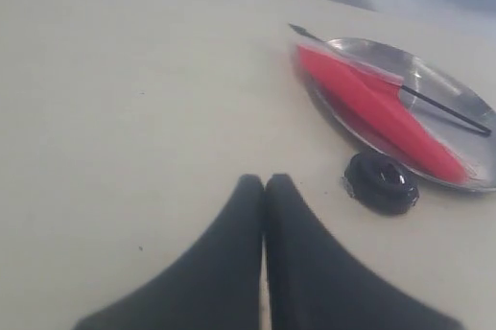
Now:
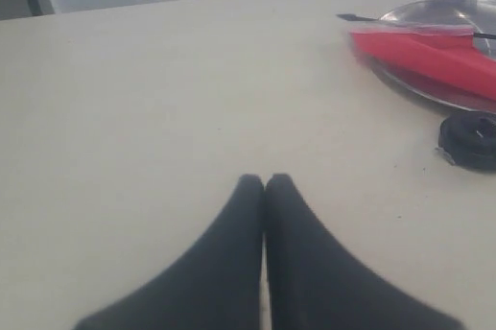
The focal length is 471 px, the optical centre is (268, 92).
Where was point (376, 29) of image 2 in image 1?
[321, 50]
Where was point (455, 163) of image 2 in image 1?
[354, 196]
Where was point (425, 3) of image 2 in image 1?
[369, 42]
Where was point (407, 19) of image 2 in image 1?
[350, 51]
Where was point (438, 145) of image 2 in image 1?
[344, 175]
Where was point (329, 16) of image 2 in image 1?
[279, 23]
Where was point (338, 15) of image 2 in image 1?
[290, 25]
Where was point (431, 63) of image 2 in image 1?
[360, 99]
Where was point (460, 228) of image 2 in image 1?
hidden
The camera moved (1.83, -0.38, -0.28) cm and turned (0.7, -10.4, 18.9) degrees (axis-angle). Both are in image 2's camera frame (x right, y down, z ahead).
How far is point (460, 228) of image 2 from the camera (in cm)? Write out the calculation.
Same point in image 1: hidden, so can't triangulate
Depth ≈ 32.6 cm
